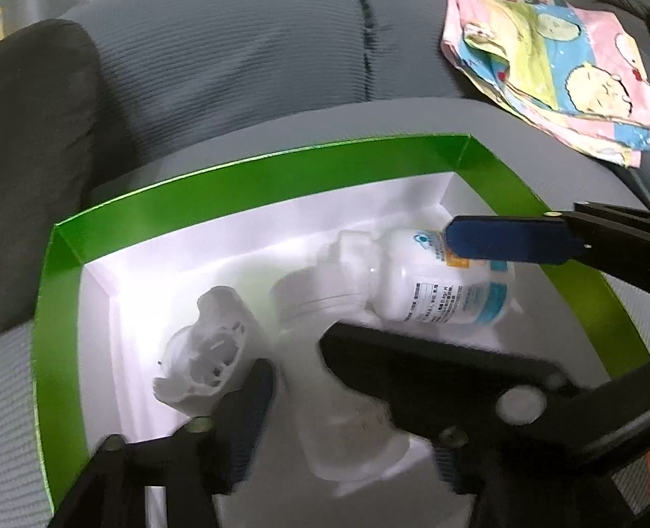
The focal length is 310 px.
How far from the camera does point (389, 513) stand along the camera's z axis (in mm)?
113

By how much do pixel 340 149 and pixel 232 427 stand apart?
0.491ft

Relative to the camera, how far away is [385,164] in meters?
0.189

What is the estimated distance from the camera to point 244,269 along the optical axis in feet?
0.617

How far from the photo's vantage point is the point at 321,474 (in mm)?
99

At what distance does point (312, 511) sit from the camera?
11.3 cm

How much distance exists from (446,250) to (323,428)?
9.3 centimetres

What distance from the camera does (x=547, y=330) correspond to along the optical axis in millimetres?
164

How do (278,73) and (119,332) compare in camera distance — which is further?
(278,73)

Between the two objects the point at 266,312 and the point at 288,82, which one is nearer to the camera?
the point at 266,312

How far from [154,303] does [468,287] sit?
17.4cm

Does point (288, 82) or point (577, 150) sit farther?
point (577, 150)

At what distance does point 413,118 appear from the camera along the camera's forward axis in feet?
1.184

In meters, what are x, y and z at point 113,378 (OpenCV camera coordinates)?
(-0.119, 0.061, 0.136)

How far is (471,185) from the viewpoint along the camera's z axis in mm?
207

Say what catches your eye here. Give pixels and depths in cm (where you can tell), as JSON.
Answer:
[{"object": "plain white bottle", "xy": [348, 394]}, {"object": "folded cartoon-print cloth", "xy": [550, 65], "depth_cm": 44.4}]

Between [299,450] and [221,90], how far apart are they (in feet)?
1.186

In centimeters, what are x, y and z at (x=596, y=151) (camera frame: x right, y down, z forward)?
(54.8, -24.7, 42.8)
